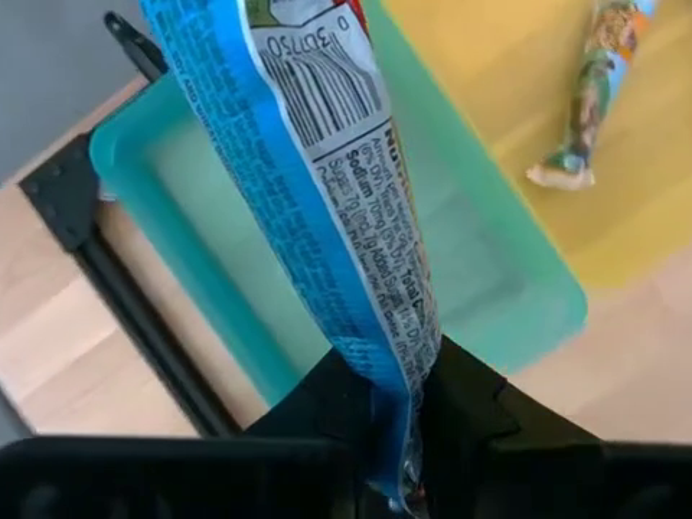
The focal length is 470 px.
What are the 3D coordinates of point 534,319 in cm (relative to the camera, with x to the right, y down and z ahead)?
(13.2, 4.2, 33.3)

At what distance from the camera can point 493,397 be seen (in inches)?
2.76

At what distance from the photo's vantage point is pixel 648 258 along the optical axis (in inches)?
12.92

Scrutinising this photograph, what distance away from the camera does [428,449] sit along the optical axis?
0.259 feet

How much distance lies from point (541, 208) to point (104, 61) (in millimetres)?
1155

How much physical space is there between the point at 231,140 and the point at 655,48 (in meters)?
0.363

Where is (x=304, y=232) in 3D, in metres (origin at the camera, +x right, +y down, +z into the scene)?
(-0.006, -0.004, 0.066)

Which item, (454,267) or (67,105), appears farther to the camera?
(67,105)

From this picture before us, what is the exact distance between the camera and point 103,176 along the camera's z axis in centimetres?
27.8

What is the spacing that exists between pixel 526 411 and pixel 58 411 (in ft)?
1.255

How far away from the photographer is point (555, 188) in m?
0.326

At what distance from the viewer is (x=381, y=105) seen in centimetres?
6.5

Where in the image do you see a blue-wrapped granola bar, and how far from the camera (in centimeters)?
(323, 160), 6.2 centimeters

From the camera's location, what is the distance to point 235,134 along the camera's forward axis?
0.061 metres

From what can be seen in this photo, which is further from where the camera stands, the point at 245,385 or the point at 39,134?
the point at 39,134

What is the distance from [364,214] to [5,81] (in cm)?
140.7

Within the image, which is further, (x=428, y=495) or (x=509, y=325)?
(x=509, y=325)

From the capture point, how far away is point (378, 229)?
68mm
